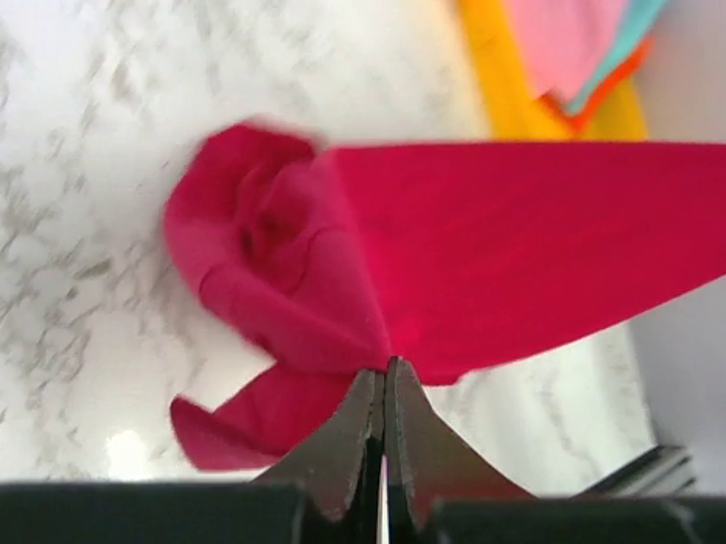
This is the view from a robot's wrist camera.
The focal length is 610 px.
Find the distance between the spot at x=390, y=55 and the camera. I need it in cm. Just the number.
61.5
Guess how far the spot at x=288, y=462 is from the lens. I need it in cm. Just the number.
8.4
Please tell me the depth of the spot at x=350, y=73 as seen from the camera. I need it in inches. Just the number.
22.7
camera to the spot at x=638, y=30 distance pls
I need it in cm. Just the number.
74.7
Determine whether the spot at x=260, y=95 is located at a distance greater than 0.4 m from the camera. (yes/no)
yes
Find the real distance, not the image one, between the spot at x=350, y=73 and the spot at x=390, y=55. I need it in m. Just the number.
0.064
